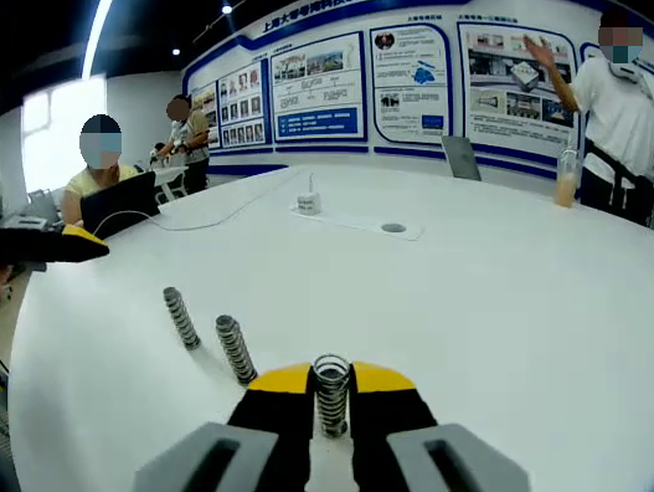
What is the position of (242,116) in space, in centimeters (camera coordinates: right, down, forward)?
(-111.7, -169.4, 299.8)

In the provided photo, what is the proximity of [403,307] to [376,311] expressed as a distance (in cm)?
2.7

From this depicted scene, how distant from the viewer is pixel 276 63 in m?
2.377

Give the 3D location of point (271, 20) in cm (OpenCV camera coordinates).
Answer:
(-67.3, -261.2, 213.7)

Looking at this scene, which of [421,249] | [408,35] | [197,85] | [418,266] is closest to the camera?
[418,266]

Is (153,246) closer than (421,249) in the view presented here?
No

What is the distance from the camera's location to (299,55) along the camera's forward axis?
2172mm

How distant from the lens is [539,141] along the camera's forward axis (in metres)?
1.309

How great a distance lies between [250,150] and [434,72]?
244.6cm

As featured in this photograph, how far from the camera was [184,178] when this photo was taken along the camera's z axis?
210.9cm

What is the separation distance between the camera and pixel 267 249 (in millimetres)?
374

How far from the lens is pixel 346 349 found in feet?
0.639

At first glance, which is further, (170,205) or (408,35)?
(408,35)

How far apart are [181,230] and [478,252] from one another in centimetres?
53.2

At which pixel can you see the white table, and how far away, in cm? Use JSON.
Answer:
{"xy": [528, 307], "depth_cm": 20.8}

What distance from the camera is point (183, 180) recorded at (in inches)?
81.74

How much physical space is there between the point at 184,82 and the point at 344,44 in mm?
3446

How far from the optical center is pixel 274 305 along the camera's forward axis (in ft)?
0.827
